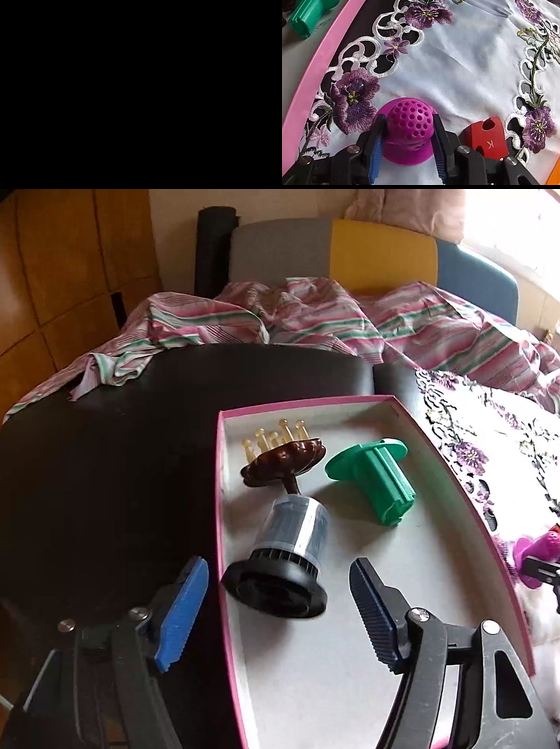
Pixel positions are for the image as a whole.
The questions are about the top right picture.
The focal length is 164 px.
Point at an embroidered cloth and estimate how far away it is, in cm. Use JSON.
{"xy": [478, 48], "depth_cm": 17.4}
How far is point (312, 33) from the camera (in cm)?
18.0
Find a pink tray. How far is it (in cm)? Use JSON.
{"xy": [326, 59], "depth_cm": 14.6}
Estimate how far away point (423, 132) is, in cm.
9.7
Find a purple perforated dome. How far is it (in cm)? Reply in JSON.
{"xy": [409, 132], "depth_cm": 9.4}
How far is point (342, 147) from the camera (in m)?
0.117
